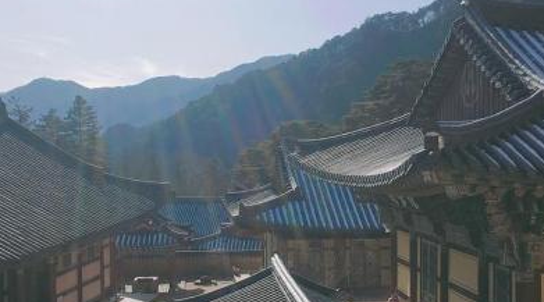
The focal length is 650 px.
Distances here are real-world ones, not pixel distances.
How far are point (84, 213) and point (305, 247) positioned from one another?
22.9 feet

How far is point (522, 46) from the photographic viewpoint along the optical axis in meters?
13.4

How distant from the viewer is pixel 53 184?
67.1ft

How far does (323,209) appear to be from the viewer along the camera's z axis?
2126 centimetres

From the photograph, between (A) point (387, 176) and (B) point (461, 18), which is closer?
(A) point (387, 176)

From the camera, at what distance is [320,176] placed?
17.7 meters

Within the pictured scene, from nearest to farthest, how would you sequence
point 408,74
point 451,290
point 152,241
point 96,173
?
point 451,290 → point 96,173 → point 152,241 → point 408,74

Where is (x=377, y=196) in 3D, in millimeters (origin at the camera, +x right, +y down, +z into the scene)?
(2568, 1137, 16271)

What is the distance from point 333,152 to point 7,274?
11.1m

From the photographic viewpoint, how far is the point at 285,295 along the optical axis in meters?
11.5

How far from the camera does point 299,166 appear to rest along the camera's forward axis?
70.2 feet

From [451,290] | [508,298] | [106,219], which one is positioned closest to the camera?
[508,298]

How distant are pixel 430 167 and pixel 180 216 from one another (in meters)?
35.9

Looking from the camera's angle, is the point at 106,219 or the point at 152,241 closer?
the point at 106,219

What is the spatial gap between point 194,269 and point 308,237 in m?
17.5

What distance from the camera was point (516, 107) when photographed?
33.2 ft

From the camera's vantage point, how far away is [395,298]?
1720 centimetres

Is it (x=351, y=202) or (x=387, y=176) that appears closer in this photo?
(x=387, y=176)

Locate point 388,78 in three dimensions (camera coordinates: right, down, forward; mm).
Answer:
(10600, -6601, 61478)

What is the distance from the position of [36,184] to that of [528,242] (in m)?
14.4

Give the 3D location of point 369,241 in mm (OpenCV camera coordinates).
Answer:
(3039, 2861, 20800)

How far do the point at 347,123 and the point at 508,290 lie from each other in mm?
52088

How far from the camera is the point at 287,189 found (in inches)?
915
